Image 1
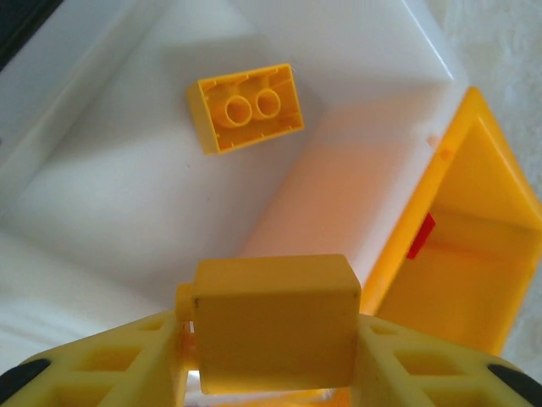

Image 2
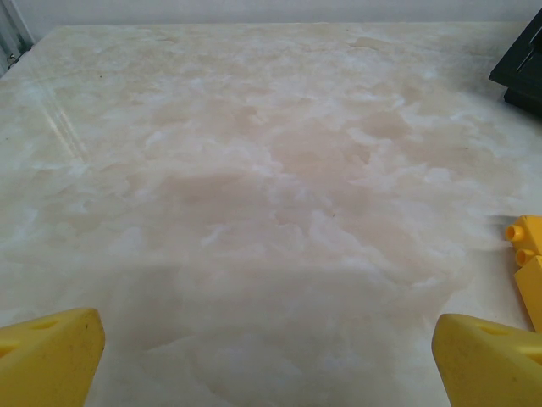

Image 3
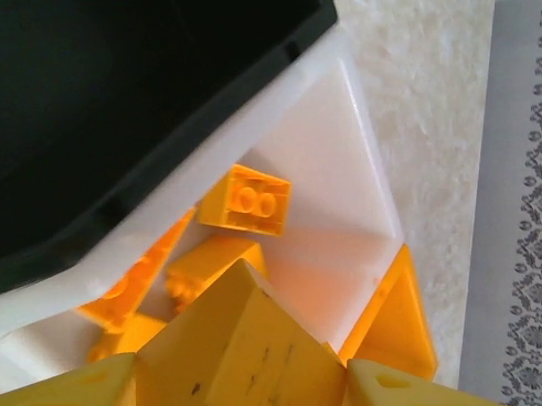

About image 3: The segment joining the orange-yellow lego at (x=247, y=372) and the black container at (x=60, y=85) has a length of 14.5 centimetres.
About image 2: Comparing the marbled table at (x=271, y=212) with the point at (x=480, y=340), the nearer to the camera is the point at (x=480, y=340).
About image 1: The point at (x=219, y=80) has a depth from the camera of 14.2 centimetres.
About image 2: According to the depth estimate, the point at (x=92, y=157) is 24.3 centimetres from the camera.
